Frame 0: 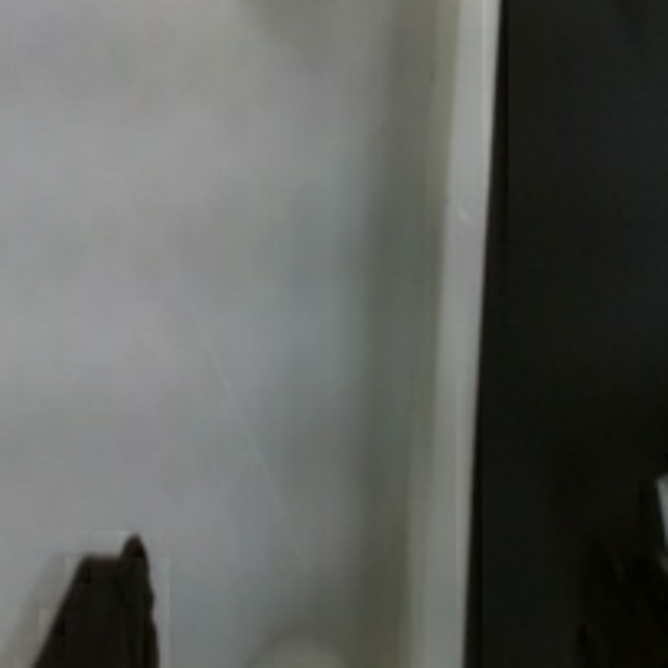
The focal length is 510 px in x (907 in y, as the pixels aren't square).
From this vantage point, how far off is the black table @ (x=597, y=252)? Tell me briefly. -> Looks like 5.2 inches.
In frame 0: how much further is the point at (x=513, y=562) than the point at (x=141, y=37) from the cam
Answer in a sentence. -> The gap is 0.8 inches.
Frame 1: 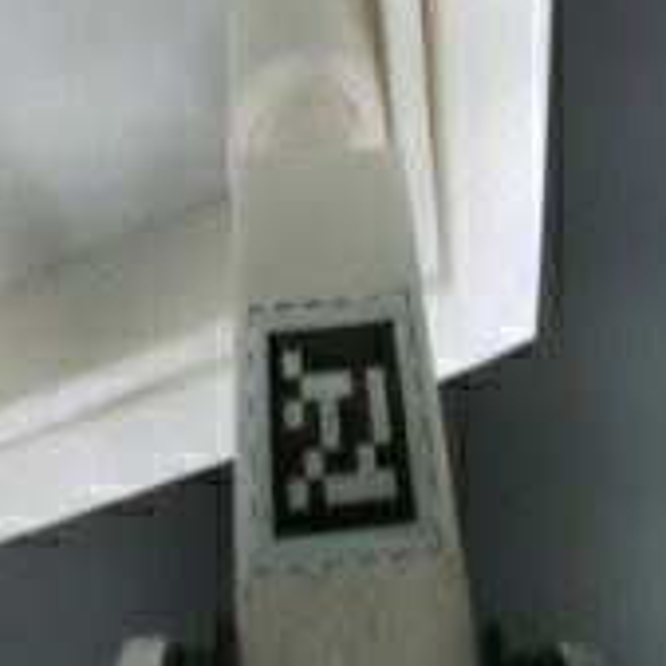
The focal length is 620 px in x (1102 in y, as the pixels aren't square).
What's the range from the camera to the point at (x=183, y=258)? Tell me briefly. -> 6.3 inches, roughly.
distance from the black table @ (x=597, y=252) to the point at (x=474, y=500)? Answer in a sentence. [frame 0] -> My estimate is 1.9 inches.
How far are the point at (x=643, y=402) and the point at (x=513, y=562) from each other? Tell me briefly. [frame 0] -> Straight line: 1.6 inches.
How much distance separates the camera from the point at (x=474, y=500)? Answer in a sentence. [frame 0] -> The camera is 5.3 inches from the point at (x=474, y=500).
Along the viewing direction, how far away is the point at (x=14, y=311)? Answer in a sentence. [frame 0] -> I'd estimate 4.8 inches.
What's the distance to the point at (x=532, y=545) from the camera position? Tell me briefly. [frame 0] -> Approximately 5.4 inches.
